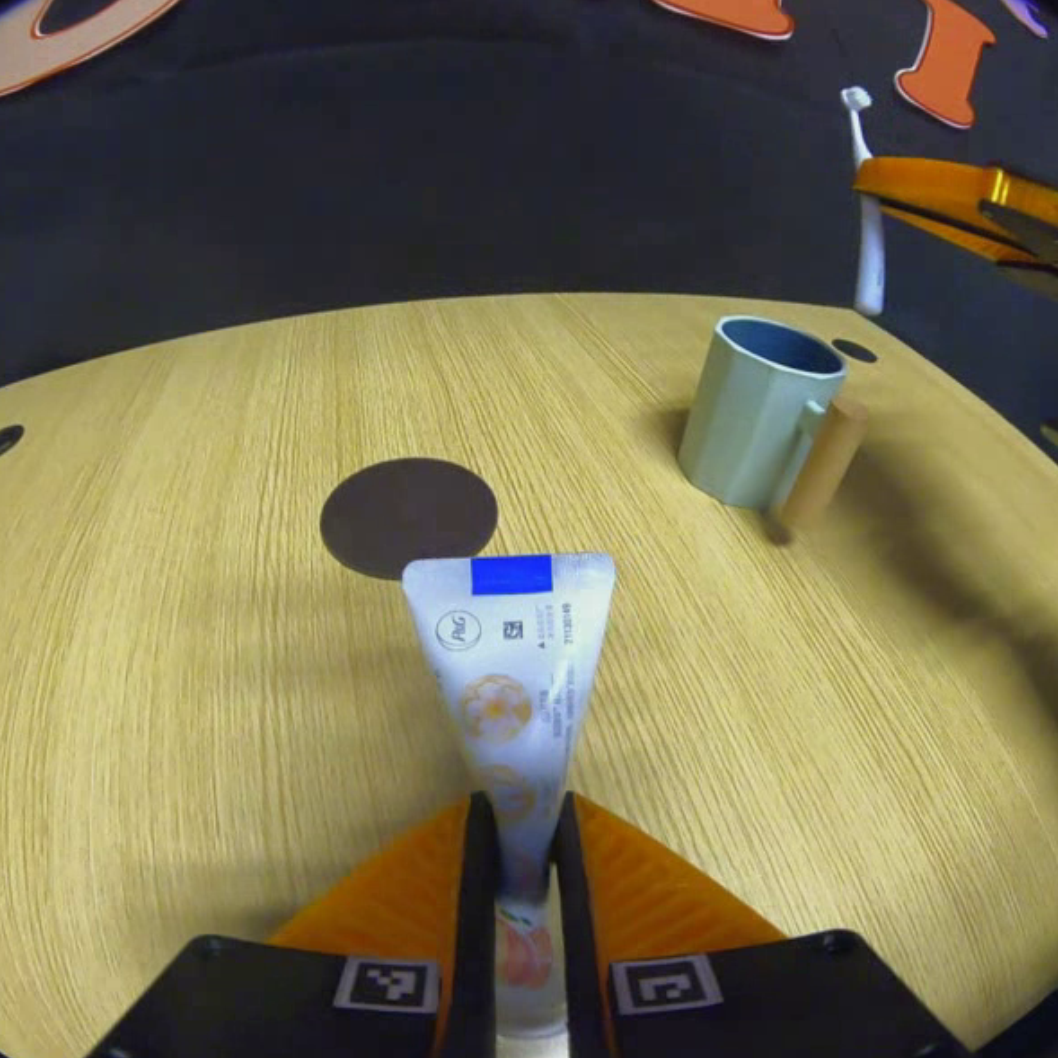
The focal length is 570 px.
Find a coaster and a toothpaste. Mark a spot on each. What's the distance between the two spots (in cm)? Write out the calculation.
Coaster: pixel (410, 516), depth ≈ 34.2 cm
Toothpaste: pixel (518, 672), depth ≈ 11.6 cm
Difference across the image ≈ 8.6 cm
Depth difference = 34.2 - 11.6 = 22.6 cm
Distance = sqrt(difference across the image^2 + depth difference^2) = sqrt(8.6^2 + 22.6^2) = 24.2 cm
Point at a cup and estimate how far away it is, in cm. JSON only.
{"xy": [751, 408], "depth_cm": 32.0}
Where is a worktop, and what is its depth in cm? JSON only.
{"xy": [130, 654], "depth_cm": 25.9}
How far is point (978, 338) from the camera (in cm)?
63.3
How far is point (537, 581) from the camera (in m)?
0.116
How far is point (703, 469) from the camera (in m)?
0.368
